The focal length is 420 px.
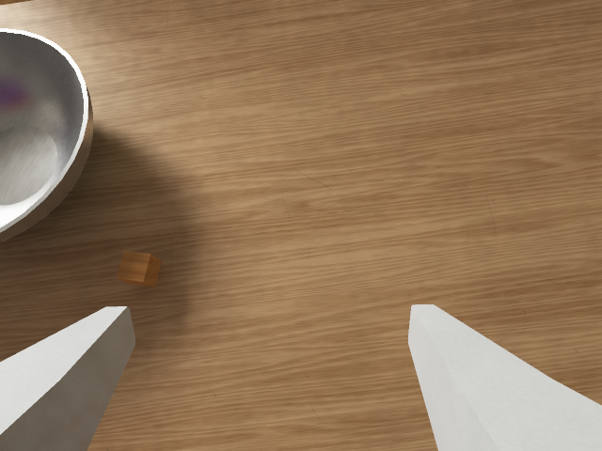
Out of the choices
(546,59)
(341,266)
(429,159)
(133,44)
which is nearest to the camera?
(341,266)

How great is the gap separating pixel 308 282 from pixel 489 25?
0.832 ft

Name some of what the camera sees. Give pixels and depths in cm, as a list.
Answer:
- block (138,269): 27.3 cm

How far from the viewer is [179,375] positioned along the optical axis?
267 millimetres

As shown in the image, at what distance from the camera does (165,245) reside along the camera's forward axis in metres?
0.297

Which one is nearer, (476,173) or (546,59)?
(476,173)

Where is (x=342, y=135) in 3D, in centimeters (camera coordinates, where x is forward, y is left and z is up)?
(31.6, -3.1, 6.7)

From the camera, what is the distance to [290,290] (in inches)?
11.03

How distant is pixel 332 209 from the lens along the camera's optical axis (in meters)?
0.297

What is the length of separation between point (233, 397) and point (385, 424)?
0.092 meters

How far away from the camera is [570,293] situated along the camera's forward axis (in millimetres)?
267

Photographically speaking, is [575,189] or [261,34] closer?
[575,189]

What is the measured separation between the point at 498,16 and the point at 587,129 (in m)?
0.117

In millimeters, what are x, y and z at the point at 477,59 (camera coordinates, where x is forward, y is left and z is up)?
(331, -138, 130)

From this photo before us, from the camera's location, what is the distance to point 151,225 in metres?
0.303

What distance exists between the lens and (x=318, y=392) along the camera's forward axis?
258 millimetres

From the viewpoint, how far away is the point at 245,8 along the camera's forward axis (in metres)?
0.364

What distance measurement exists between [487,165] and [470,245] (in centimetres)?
6.2
